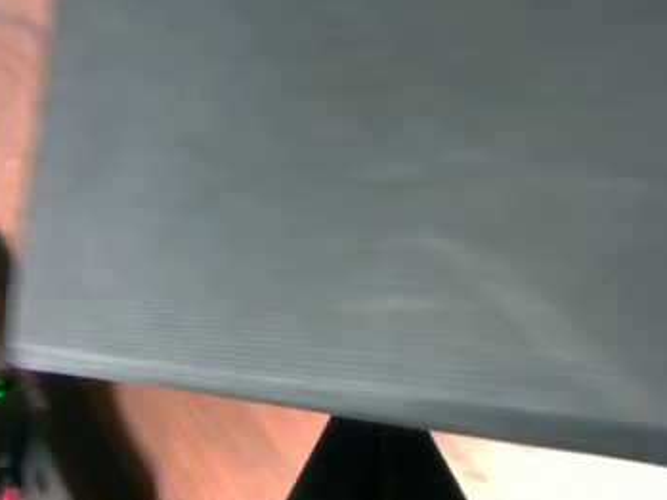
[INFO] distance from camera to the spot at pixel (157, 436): 10.5 inches
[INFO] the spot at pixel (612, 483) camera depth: 4.9 inches
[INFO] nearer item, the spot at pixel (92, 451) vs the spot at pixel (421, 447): the spot at pixel (421, 447)
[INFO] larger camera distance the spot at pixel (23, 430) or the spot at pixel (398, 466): the spot at pixel (23, 430)
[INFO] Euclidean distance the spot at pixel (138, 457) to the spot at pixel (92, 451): 1.1 inches
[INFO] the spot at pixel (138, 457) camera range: 10.9 inches
